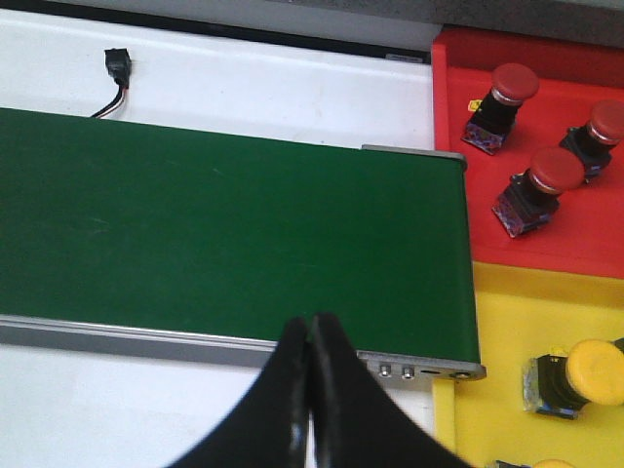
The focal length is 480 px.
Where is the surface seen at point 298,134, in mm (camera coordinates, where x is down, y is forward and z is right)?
(-82, 445, -9)

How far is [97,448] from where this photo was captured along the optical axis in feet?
1.015

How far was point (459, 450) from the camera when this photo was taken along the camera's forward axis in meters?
0.322

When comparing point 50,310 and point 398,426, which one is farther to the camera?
point 50,310

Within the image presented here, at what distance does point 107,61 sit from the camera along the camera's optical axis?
17.78 inches

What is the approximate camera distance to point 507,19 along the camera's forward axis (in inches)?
17.10

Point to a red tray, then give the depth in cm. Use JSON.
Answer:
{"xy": [546, 235], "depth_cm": 40.4}

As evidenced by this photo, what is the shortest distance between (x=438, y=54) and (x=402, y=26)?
46mm

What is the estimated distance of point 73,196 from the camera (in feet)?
1.041

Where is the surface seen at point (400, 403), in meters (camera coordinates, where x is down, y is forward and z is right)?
(0.126, 0.337, 0.064)

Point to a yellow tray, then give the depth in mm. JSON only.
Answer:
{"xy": [507, 341], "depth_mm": 359}

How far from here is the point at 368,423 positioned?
7.0 cm

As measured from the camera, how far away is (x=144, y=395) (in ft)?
1.074

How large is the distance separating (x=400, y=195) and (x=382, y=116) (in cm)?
15.2

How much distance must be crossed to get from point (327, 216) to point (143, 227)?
4.71 inches

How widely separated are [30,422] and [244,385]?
0.454ft

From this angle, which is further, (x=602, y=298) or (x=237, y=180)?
(x=602, y=298)

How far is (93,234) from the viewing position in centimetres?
30.5
